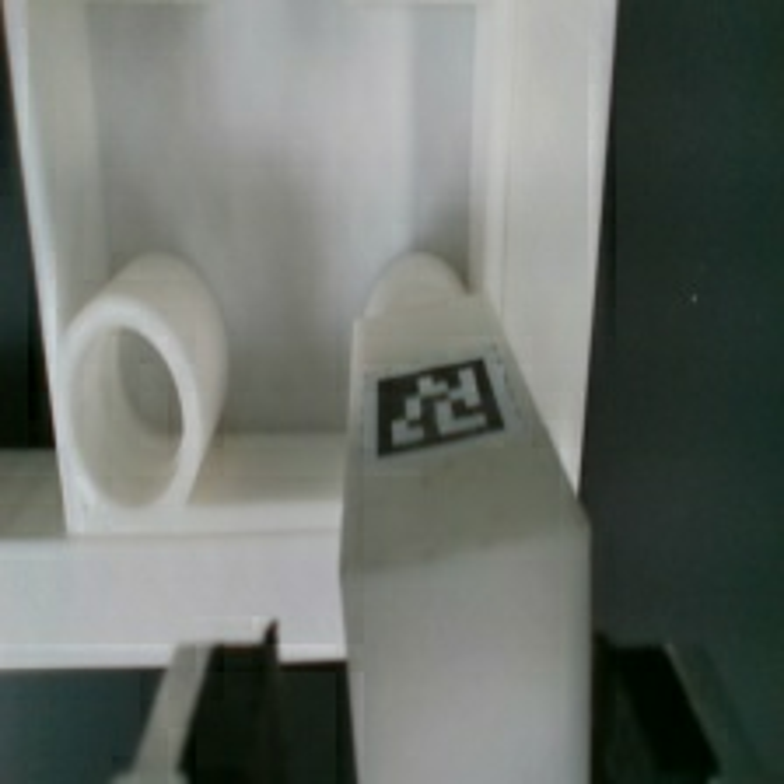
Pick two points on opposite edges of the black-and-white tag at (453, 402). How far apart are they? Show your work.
True size ~ 2.4 cm
Edges: (366, 421), (506, 391)
Size in pixels = sqrt((506 - 366)**2 + (421 - 391)**2) = 143 px
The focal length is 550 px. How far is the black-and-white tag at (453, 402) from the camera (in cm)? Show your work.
Distance = focal length * true size / size in pixels = 550 * 2.4 / 143 = 9.2 cm
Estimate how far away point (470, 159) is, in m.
0.14
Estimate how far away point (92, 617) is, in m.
0.14
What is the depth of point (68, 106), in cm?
12.6
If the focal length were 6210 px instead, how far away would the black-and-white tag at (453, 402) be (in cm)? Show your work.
Distance = focal length * true size / size in pixels = 6210 * 2.4 / 143 = 104.2 cm
